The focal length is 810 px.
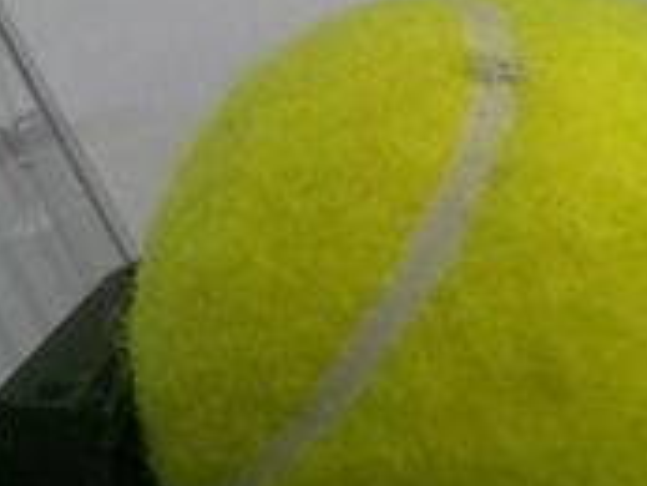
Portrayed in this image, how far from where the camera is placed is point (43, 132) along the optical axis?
0.819 ft

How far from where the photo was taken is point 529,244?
0.04 m

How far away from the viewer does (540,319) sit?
1.51 inches

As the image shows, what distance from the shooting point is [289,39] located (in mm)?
276

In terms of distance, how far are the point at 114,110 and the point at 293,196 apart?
8.82 inches

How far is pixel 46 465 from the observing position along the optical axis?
0.238ft

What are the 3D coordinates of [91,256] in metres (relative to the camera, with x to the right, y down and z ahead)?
(-0.064, 0.004, 0.235)

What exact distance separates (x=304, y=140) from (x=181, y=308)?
0.043ft

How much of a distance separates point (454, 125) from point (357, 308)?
0.01 metres

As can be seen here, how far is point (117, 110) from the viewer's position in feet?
0.84

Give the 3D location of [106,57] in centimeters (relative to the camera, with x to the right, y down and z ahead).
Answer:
(-6.7, -5.7, 26.4)

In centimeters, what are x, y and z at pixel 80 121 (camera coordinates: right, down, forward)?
(-7.2, -3.6, 25.3)

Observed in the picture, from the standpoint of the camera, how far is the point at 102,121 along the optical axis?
25.4cm

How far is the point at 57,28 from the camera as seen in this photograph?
0.27 m

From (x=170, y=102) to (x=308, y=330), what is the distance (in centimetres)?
22.8

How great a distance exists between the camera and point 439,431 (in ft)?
0.13
